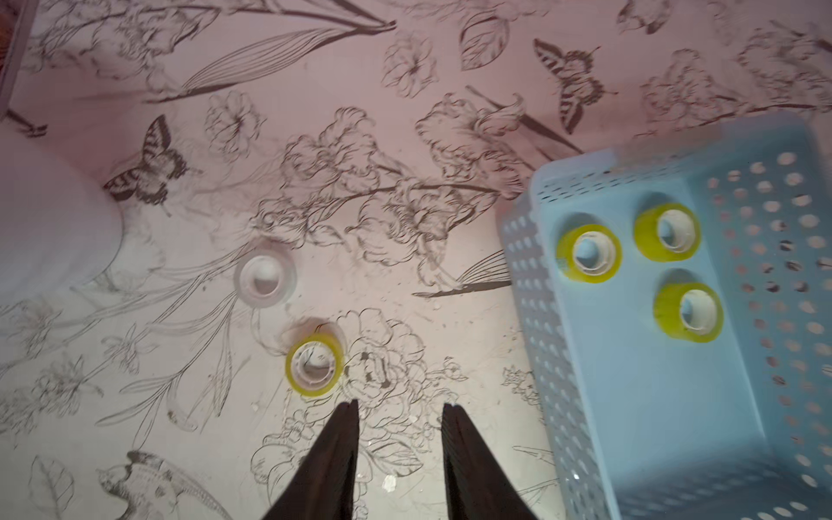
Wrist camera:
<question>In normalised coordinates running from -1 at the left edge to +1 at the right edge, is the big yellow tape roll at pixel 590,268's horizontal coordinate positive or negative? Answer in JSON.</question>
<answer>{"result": "positive"}</answer>
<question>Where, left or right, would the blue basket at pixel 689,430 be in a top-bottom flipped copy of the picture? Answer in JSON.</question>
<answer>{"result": "right"}</answer>
